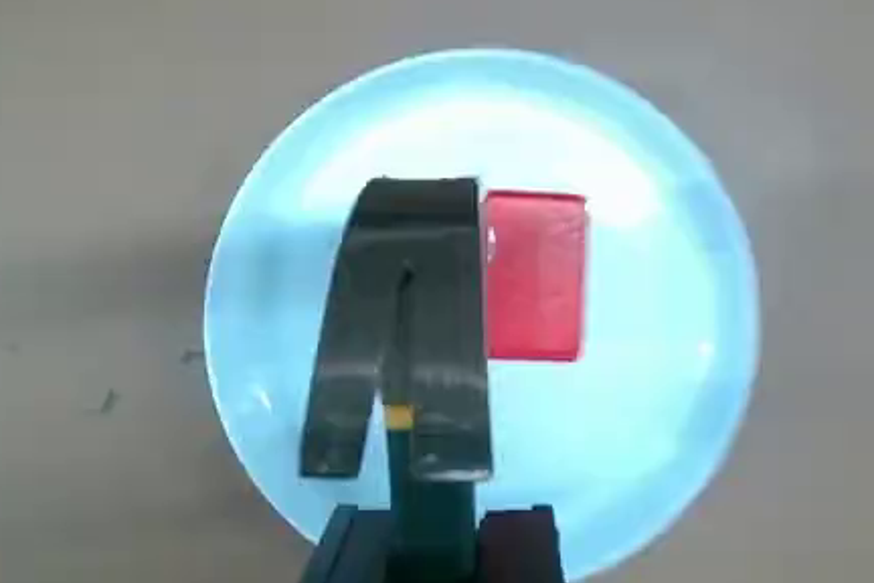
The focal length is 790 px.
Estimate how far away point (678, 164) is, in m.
0.273
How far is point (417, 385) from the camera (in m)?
0.111
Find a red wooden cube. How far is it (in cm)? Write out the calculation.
Position in the image: (537, 274)
Edges: (536, 191), (536, 361)
Apparent size = 361 - 191 = 170 px
Actual size ≈ 5.1 cm
Depth = focal length × actual size / apparent size = 790 × 5.1 / 170 = 23.7 cm
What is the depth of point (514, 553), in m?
0.125
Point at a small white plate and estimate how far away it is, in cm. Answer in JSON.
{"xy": [650, 393], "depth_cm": 28.7}
